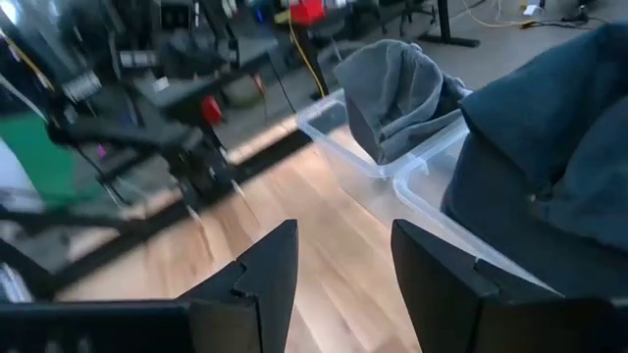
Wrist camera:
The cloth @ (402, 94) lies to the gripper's right.
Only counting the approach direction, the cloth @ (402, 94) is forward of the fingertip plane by 38.1cm.
